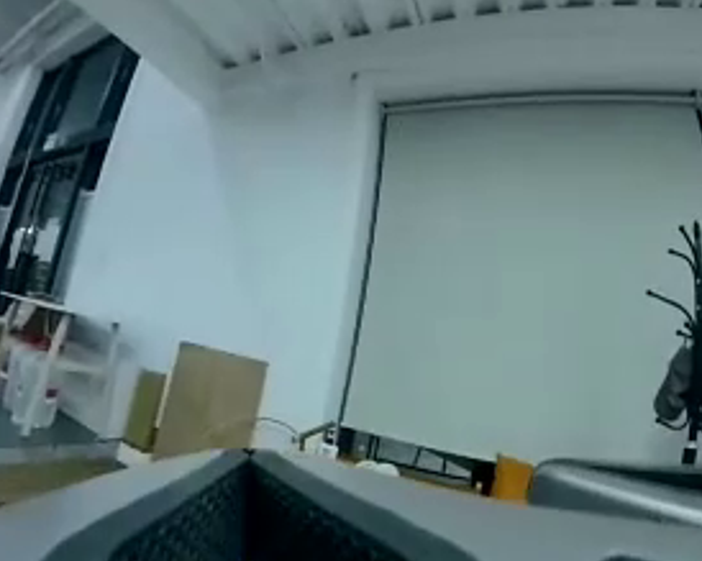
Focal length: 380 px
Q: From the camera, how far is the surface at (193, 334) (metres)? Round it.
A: roughly 2.18 m
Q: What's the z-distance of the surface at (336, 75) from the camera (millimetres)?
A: roughly 2209 mm
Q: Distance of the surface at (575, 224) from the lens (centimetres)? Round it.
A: roughly 188 cm
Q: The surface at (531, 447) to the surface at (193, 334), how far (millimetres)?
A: roughly 1880 mm
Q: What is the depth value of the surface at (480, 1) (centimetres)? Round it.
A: roughly 184 cm
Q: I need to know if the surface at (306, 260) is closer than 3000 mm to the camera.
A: yes
